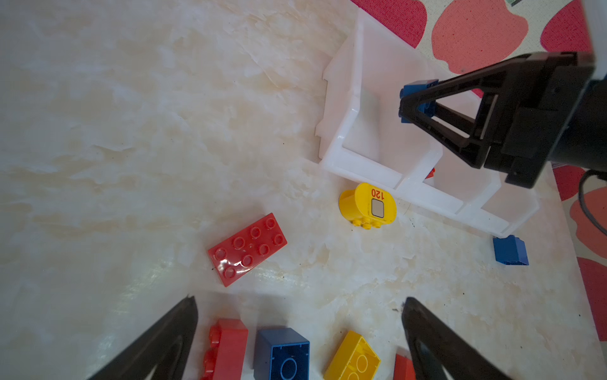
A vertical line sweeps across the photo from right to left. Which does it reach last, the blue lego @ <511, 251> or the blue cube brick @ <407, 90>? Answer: the blue cube brick
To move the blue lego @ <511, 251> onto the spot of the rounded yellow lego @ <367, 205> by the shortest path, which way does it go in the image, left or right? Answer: left
